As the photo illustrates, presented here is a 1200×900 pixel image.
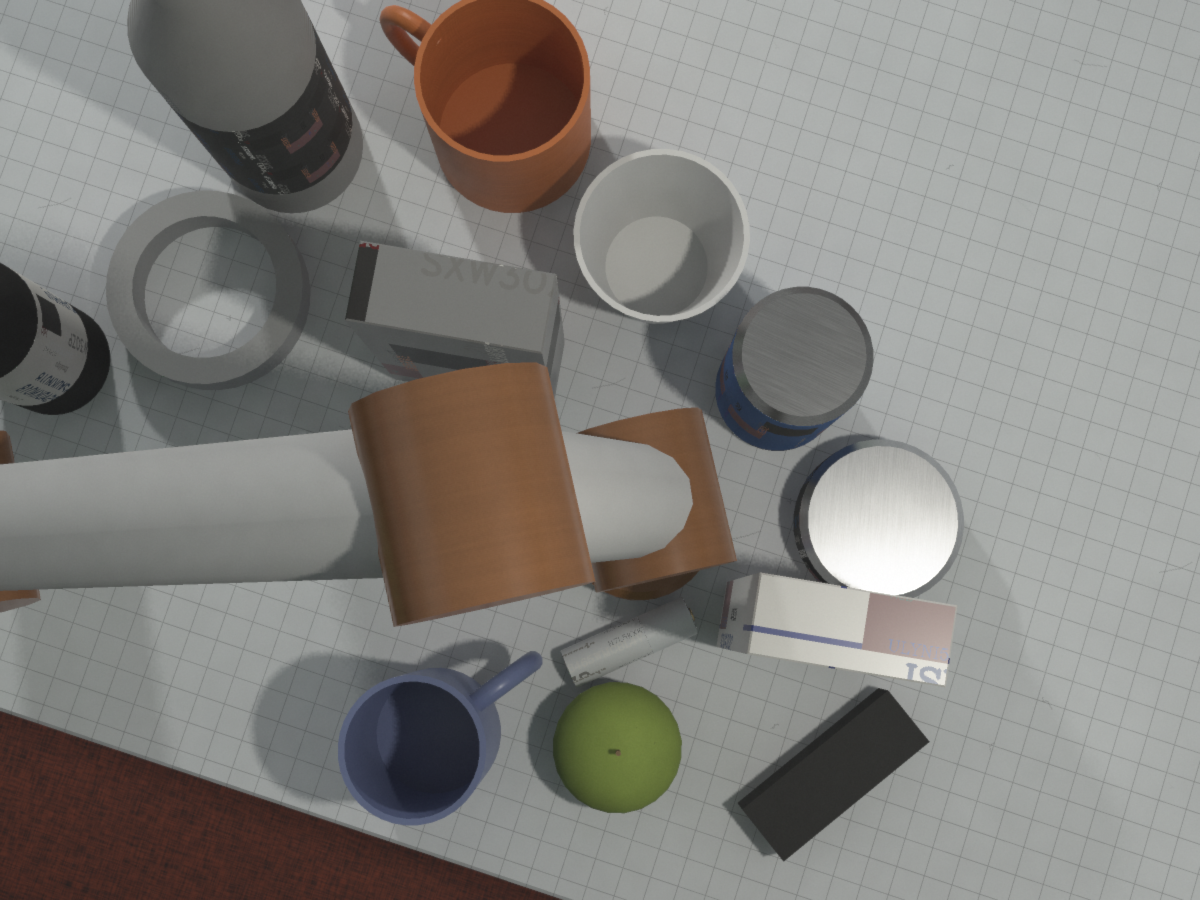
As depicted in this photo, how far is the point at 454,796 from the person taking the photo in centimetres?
80.9

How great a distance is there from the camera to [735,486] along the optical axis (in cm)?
87.7

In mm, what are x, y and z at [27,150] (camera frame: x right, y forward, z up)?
(-313, 896, 164)

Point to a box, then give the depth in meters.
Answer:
[452,313], 0.707 meters

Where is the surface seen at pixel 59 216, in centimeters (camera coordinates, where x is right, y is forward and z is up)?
(-29.4, 89.2, 12.7)

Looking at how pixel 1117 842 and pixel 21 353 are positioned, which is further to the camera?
pixel 1117 842

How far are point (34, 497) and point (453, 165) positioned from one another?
0.34m

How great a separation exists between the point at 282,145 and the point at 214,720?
305 mm

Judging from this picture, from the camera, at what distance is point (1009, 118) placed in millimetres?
898

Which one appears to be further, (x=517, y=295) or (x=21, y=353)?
(x=21, y=353)

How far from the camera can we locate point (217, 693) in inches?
34.09

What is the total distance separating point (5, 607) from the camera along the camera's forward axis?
2.050ft

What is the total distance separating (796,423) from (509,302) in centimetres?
15.0

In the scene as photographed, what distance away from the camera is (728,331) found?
886mm

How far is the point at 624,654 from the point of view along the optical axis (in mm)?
848

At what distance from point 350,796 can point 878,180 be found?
0.44m

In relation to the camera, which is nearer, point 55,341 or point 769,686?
point 55,341

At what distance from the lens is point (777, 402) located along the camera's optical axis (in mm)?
759
